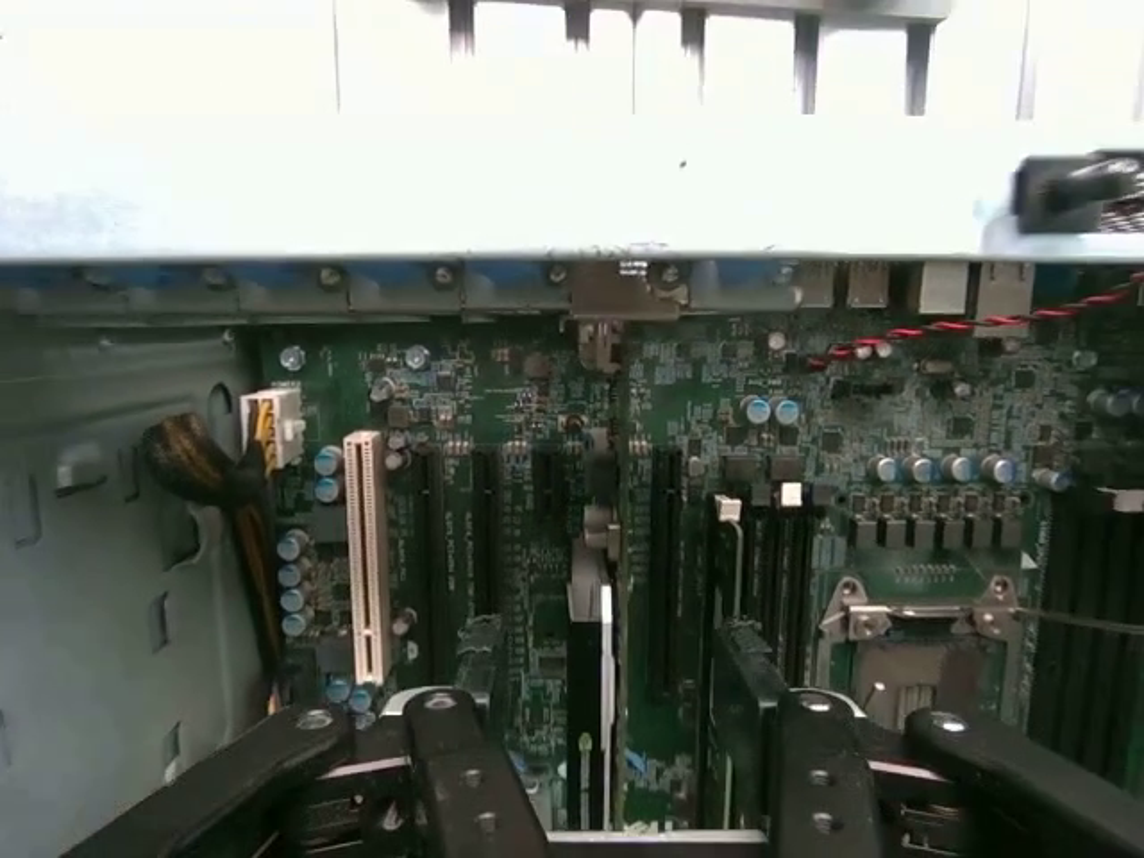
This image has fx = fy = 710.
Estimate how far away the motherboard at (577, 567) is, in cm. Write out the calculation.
Real span ≈ 27.4 cm
Edges: (279, 602), (1053, 512)
Span in the image = √((1053 - 279)² + (602 - 512)²) = 779 px
Distance from the camera = focal length · real span / span in the image = 710 · 27.4 / 779 = 25.0 cm
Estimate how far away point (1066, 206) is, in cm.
8.7
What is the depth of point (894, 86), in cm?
24.4
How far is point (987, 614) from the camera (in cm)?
25.0
